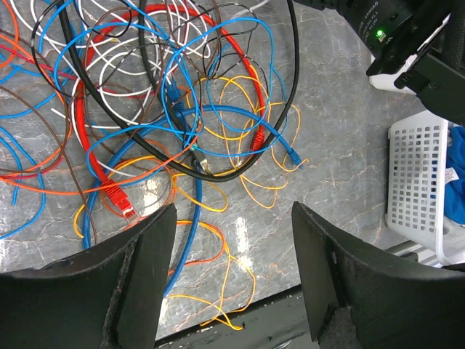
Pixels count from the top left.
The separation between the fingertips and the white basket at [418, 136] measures 42.8 cm.
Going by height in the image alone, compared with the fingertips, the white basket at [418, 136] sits higher.
